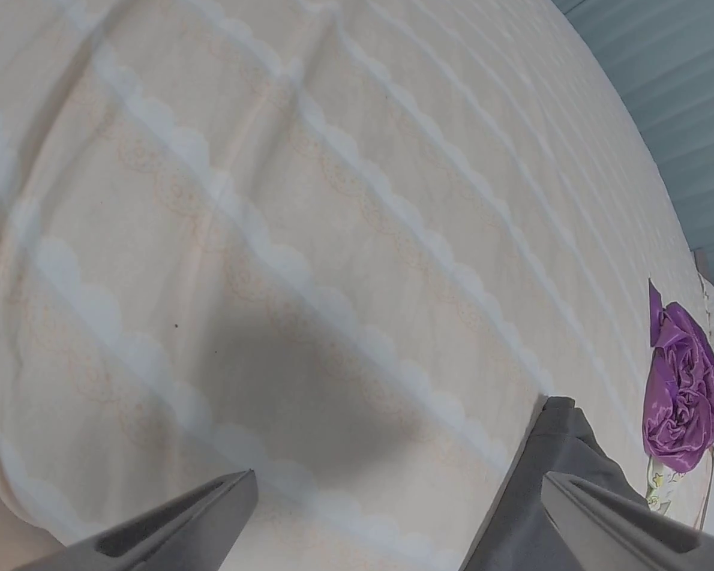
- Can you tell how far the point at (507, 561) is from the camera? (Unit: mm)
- 141 millimeters
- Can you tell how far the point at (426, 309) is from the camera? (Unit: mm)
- 175 millimeters
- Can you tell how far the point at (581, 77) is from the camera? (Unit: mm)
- 516 millimeters
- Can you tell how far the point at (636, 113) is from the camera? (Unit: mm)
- 949 millimeters
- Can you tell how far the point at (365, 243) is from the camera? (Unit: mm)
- 167 millimeters
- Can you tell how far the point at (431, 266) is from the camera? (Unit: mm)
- 184 millimeters
